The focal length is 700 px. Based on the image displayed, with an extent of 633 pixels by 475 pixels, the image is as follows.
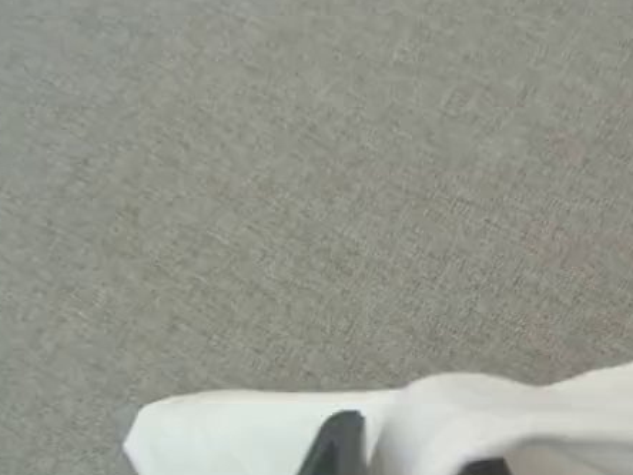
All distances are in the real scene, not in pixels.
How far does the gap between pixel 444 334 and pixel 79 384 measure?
9.0 cm

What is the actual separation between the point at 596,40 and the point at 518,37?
0.074ft

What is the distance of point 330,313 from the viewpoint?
175mm

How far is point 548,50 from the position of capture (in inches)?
7.88

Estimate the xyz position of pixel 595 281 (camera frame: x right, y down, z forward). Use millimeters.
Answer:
(69, 10, 165)

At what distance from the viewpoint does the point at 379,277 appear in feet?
0.579

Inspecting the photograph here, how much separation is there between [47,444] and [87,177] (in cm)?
7.5

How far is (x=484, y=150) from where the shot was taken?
0.187 metres

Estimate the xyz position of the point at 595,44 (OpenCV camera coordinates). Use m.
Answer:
(0.080, -0.056, 0.199)

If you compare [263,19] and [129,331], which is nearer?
[129,331]

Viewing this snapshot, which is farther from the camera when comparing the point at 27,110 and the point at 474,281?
the point at 27,110

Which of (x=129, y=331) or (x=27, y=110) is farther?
(x=27, y=110)

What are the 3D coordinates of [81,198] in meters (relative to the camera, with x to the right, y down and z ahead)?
(-0.063, -0.010, 0.206)

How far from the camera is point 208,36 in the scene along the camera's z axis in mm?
227

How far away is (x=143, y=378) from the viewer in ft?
0.578

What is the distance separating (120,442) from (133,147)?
0.085 metres

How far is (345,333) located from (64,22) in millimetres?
142

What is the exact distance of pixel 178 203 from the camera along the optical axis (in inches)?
7.85

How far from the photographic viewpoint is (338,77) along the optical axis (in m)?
0.209

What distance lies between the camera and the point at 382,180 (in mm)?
189

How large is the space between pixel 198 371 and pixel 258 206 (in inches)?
1.86
